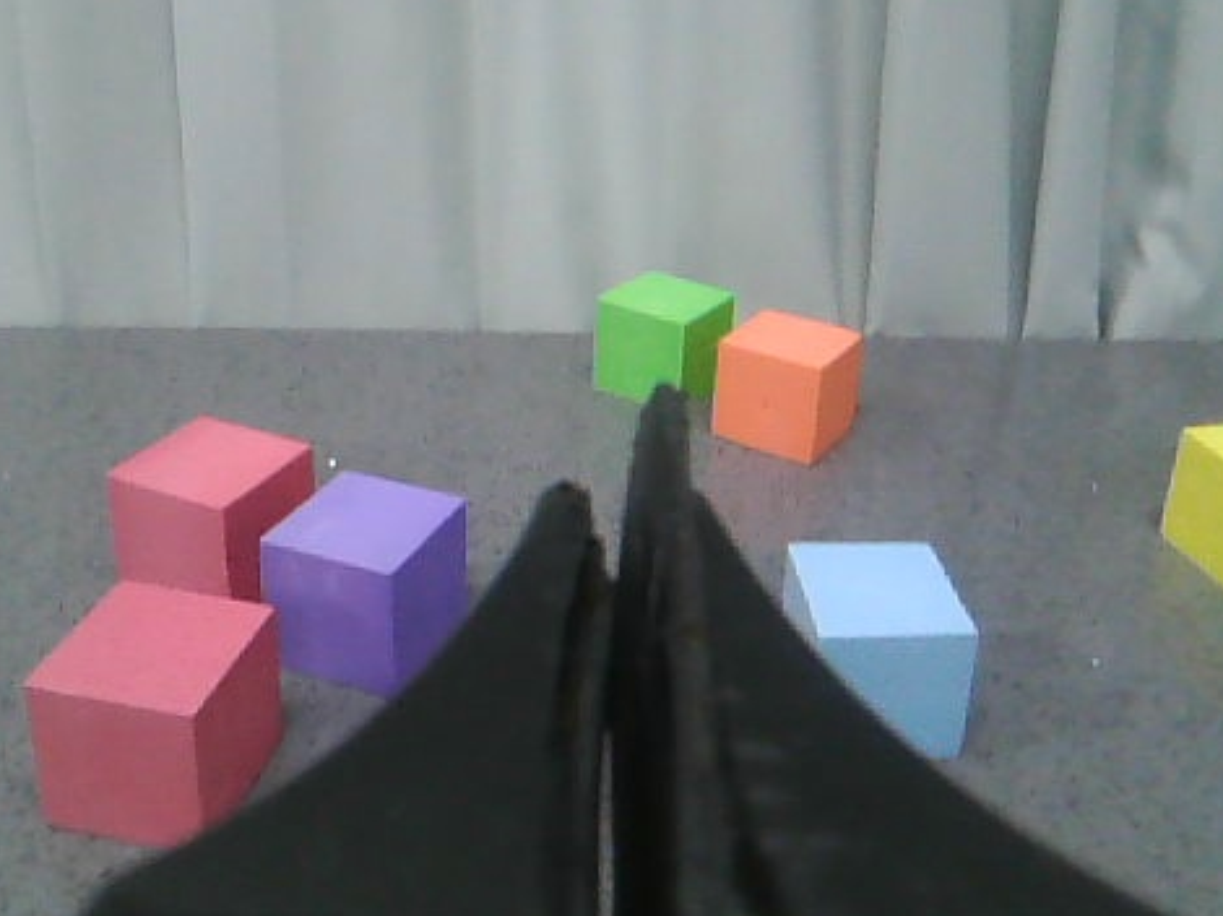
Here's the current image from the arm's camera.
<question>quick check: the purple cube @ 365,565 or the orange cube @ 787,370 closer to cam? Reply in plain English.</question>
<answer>Weighing the purple cube @ 365,565 against the orange cube @ 787,370 for camera distance, the nearer is the purple cube.</answer>
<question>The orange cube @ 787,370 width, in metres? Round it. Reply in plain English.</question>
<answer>The orange cube @ 787,370 is roughly 0.08 metres across.</answer>
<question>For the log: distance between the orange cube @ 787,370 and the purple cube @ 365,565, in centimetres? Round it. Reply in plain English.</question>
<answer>A straight line from the orange cube @ 787,370 to the purple cube @ 365,565 would be 27 centimetres long.</answer>
